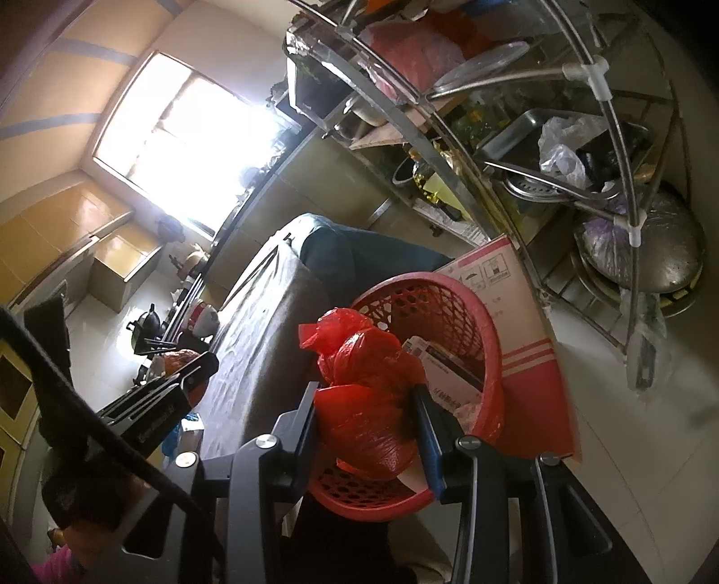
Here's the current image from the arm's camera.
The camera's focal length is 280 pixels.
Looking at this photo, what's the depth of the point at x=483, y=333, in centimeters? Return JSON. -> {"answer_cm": 18.3}
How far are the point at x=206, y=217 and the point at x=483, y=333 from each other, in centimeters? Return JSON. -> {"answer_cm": 253.8}
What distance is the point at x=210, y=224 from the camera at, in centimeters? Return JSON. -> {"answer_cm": 208.5}
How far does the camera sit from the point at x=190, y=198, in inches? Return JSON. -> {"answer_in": 74.6}
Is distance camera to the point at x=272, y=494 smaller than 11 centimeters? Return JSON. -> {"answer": true}
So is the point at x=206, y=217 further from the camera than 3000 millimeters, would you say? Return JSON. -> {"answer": false}
